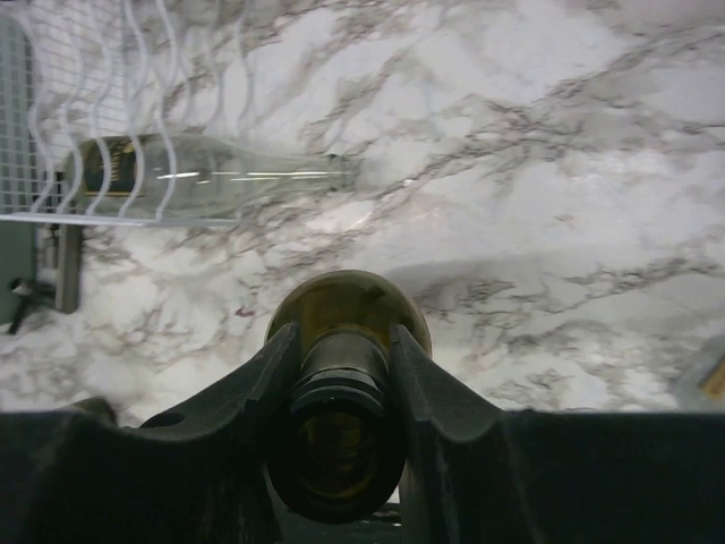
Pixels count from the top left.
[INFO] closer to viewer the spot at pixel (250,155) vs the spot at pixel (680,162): the spot at pixel (680,162)
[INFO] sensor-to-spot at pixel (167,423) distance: 0.071 m
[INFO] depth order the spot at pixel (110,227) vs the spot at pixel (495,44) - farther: the spot at pixel (110,227)
